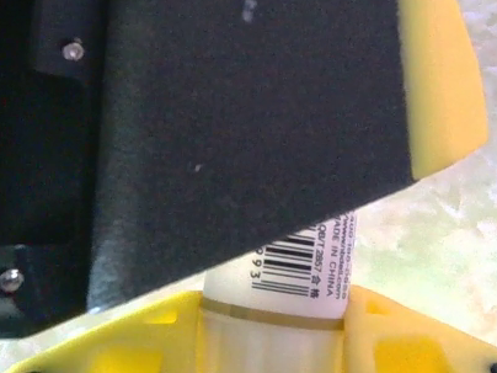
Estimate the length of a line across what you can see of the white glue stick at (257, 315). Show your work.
Actual span ~ 2.2 cm
Opposite edges: (202, 310), (341, 323)
Apparent span = sqrt((341 - 202)**2 + (323 - 310)**2) = 140 px
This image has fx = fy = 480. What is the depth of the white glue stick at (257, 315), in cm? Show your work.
Distance from the camera = focal length * actual span / apparent span = 480 * 2.2 / 140 = 7.5 cm
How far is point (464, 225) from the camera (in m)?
0.299
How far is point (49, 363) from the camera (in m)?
0.066
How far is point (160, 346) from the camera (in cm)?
7.1
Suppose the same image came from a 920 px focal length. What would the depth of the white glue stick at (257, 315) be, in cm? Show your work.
Distance from the camera = focal length * actual span / apparent span = 920 * 2.2 / 140 = 14.5 cm
